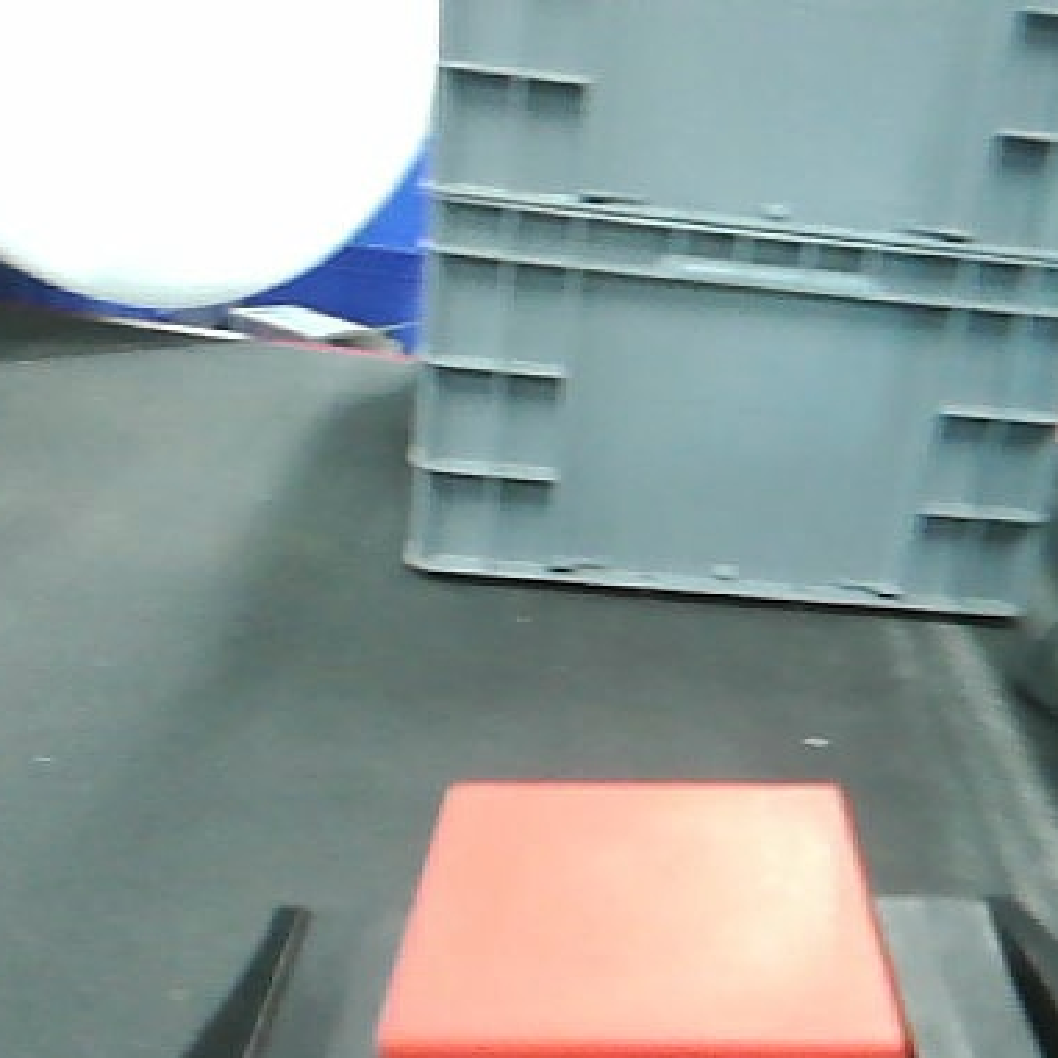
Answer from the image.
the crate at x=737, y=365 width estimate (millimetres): 218
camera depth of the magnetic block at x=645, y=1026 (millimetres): 86
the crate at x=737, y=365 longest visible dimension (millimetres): 381
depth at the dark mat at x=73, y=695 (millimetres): 659
